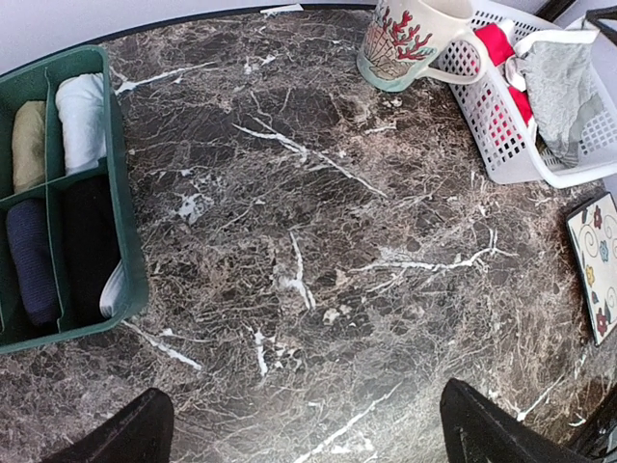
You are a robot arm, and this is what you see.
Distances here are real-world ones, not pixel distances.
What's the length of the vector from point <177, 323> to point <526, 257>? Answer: roughly 0.407 m
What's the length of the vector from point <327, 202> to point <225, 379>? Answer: roughly 0.187 m
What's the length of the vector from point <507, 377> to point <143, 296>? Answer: roughly 0.392 m
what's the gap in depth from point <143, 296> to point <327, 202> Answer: About 0.083 m further away.
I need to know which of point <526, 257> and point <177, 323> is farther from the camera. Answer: Point <526, 257>.
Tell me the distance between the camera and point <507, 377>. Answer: Close to 0.311 m.
